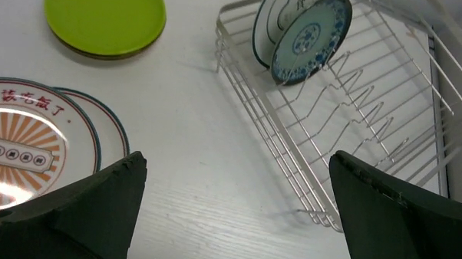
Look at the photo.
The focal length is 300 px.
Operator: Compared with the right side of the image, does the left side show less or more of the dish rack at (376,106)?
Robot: less
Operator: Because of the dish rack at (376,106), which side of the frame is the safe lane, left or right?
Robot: left
